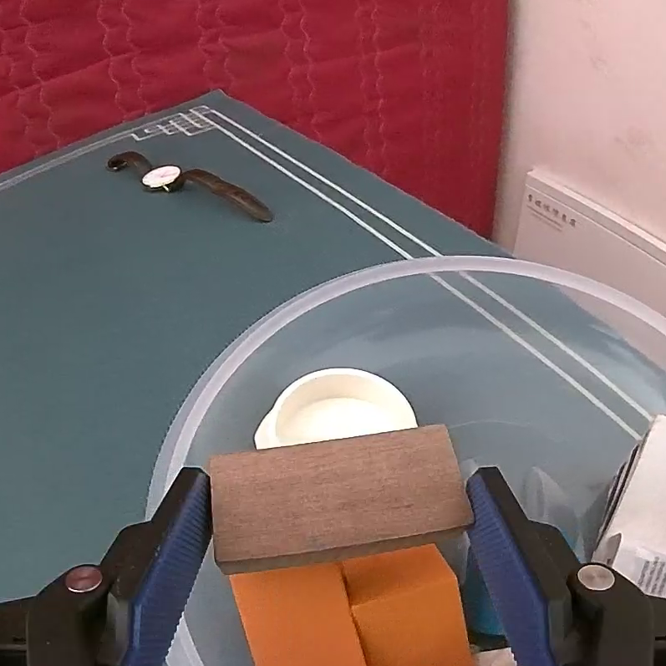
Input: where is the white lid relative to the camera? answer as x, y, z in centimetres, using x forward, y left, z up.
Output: (17.9, 0.3, -2.4)
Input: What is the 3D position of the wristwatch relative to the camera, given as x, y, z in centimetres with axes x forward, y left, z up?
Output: (34.9, 13.5, 12.5)
